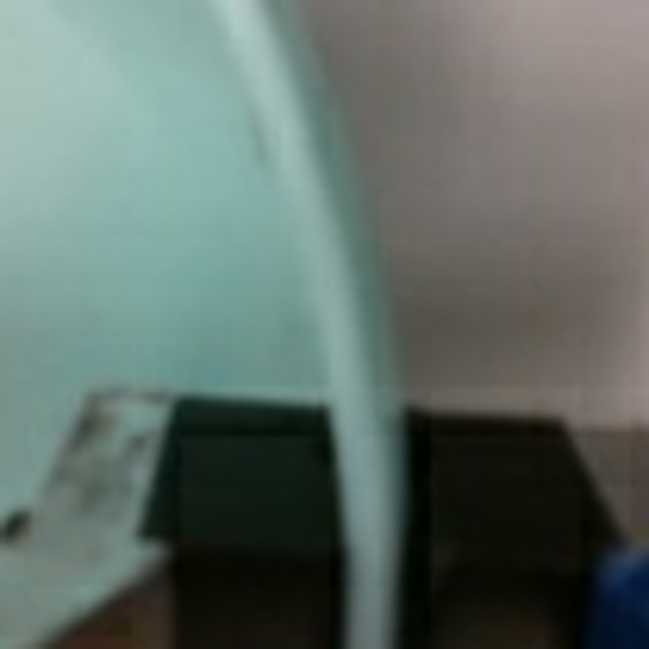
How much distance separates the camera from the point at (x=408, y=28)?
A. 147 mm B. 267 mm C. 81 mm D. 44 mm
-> A
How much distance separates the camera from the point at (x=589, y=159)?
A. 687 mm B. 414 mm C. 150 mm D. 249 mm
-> C
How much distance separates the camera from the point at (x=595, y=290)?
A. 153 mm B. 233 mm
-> A
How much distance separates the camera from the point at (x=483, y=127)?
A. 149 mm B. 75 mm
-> A
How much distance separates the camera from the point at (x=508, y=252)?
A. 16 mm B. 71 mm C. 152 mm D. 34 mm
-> C
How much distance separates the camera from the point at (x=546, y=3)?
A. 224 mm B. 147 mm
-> B
